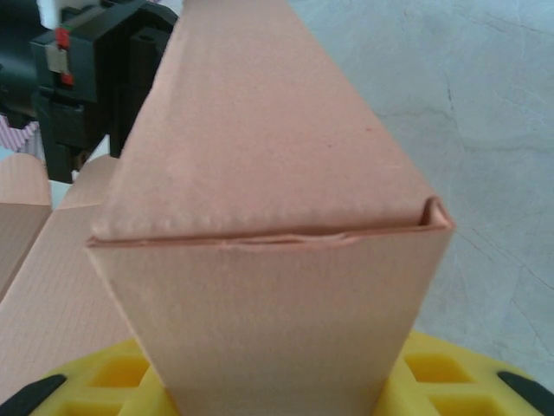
I'd like to know how much farther the point at column 510, row 85 is than the point at column 252, row 86 from where the camera is. Measure in centimetres. A rough figure will do.
~13 centimetres
Find the depth of the box at column 260, row 260. Measure in centimetres. A rough figure will do.
~4 centimetres
Is the camera closer to the point at column 129, row 112 than to the point at column 452, row 279? Return a boolean.
True
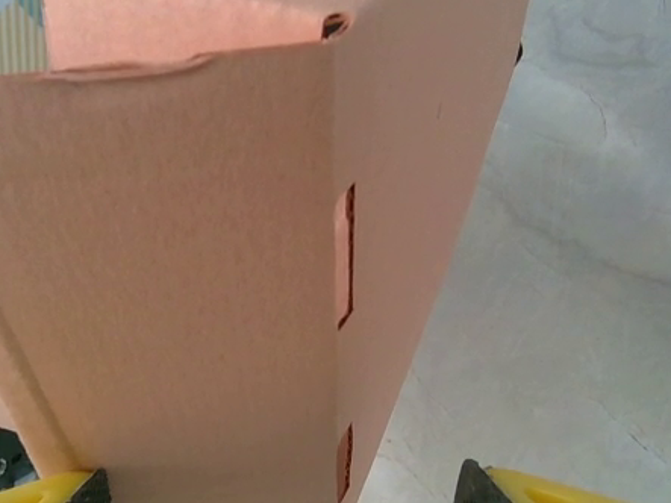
I'd like to know how much farther the point at column 639, row 118 is than the paper box at column 249, row 214 from where the camera is. Measure in centimetres. A rough figure will do.
~28 centimetres
Find the depth of the point at column 530, row 408. Measure in centimetres. A rough figure will do.
~29 centimetres
Is the camera closer to the point at column 15, row 241 than to the point at column 529, row 218? Return a boolean.
True
